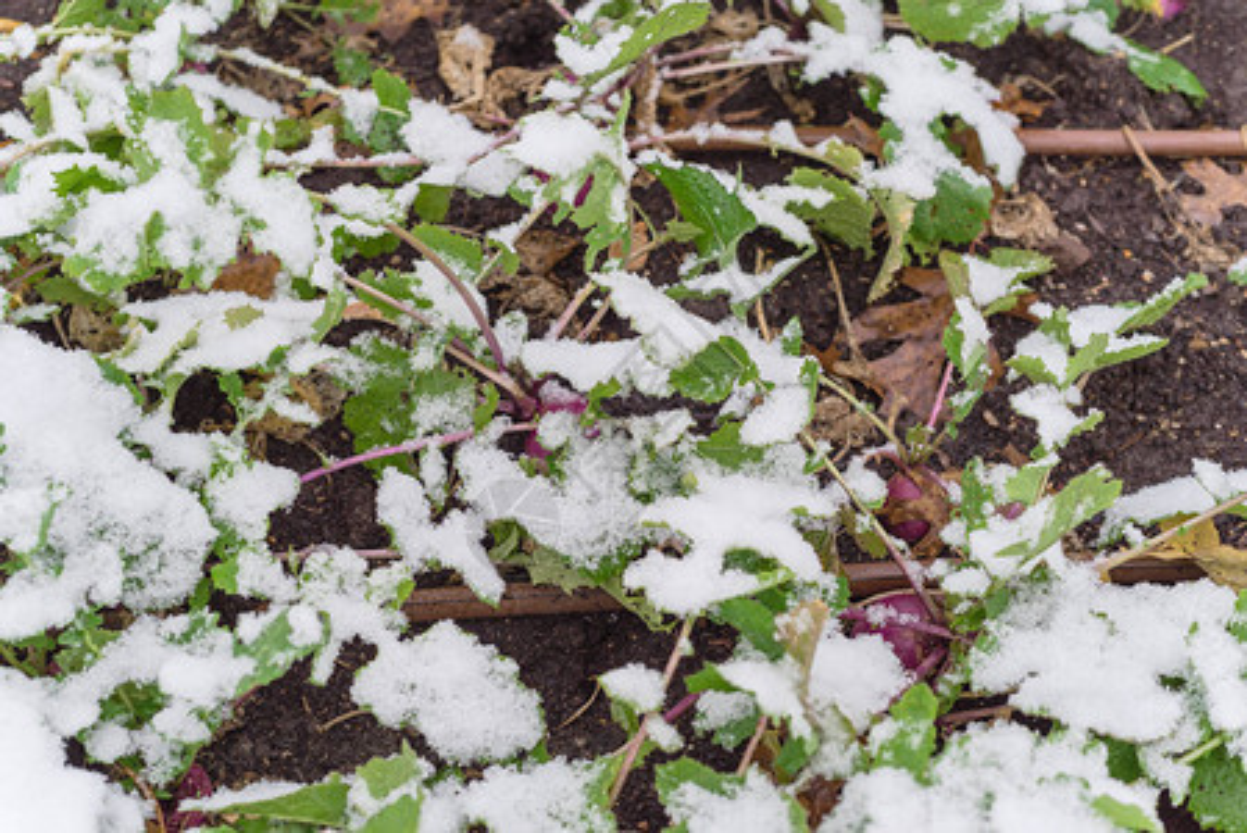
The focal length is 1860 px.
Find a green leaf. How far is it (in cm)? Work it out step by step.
Location: (1070, 509)
Opposite edges: (1001, 553), (1112, 478)
Apparent size = sqrt((1112 - 1001)^2 + (553 - 478)^2) = 134 px
Physical size ≈ 7.5 cm
Depth = focal length * physical size / apparent size = 1860 * 7.5 / 134 = 104.1 cm
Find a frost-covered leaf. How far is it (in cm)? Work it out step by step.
Location: (706, 209)
Opposite edges: (665, 165), (737, 242)
Apparent size = sqrt((737 - 665)^2 + (242 - 165)^2) = 105 px
Physical size ≈ 6.6 cm
Depth = focal length * physical size / apparent size = 1860 * 6.6 / 105 = 116.9 cm
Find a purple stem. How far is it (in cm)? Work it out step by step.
Location: (404, 451)
Opposite edges: (301, 476), (531, 423)
Apparent size = sqrt((531 - 301)^2 + (476 - 423)^2) = 236 px
Physical size ≈ 14.8 cm
Depth = focal length * physical size / apparent size = 1860 * 14.8 / 236 = 116.6 cm
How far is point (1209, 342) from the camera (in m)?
1.311
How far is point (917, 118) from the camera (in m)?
1.313
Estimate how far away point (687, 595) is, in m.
1.047
